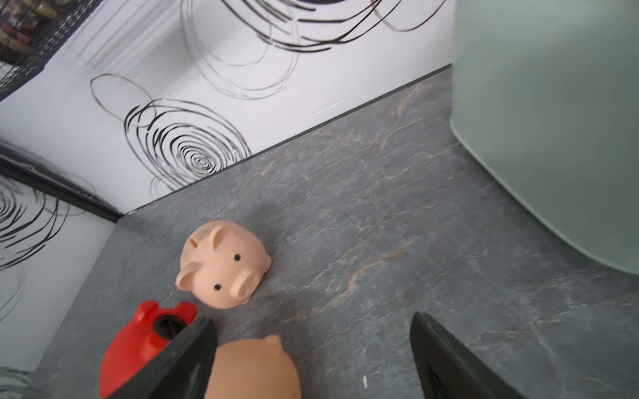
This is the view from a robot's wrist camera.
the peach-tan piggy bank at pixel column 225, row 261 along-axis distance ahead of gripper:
5.5 inches
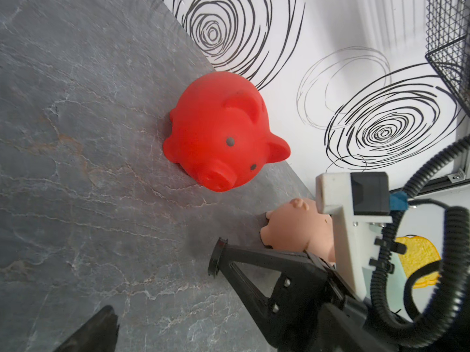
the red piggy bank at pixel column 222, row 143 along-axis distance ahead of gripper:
4.7 inches
